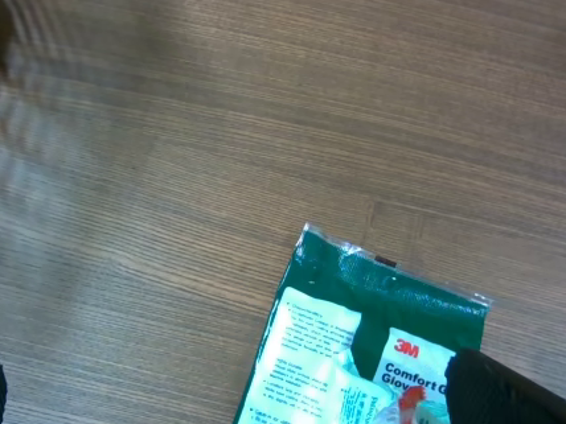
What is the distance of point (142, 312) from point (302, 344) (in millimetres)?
105

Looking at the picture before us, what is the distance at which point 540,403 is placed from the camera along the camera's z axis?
2.99 inches

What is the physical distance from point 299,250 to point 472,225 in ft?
0.423

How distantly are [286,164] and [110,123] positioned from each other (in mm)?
132

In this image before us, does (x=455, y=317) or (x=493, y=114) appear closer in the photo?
(x=455, y=317)

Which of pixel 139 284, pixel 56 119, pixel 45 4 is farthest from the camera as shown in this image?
pixel 45 4

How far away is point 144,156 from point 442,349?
0.780 feet

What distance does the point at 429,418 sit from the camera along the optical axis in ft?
0.879

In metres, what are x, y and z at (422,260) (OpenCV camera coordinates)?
(0.096, 0.034, 0.312)

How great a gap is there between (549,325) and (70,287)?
1.068ft

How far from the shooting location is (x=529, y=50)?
375mm

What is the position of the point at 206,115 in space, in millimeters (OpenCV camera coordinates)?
(-57, -72, 316)

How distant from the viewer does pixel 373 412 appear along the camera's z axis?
262 millimetres

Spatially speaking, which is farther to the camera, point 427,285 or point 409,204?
point 409,204

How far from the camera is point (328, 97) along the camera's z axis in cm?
33.5

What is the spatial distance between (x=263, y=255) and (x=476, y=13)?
0.889 ft

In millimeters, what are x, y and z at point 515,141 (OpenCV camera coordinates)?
(174, -53, 349)

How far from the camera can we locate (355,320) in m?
0.281

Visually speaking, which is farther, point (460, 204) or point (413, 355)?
point (460, 204)

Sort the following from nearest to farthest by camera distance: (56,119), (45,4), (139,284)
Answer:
(139,284) → (56,119) → (45,4)

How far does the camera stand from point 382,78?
13.67 inches

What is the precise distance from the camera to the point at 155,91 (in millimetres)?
315

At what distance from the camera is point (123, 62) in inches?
12.49
